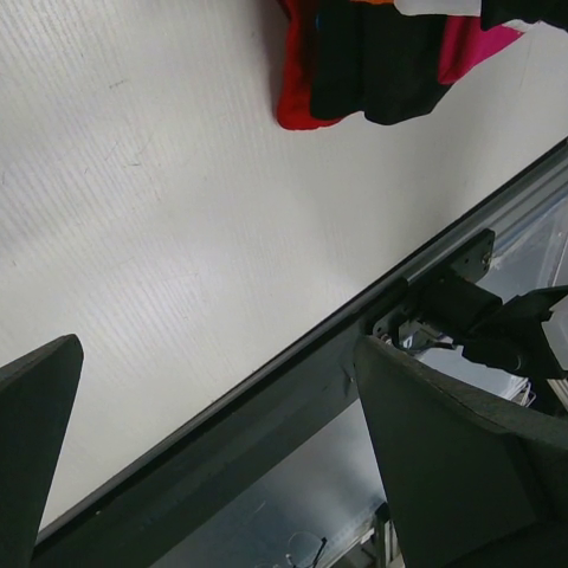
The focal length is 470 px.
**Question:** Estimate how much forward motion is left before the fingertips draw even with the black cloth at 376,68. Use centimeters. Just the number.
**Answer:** 15.0

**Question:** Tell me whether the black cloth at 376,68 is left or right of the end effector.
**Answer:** right

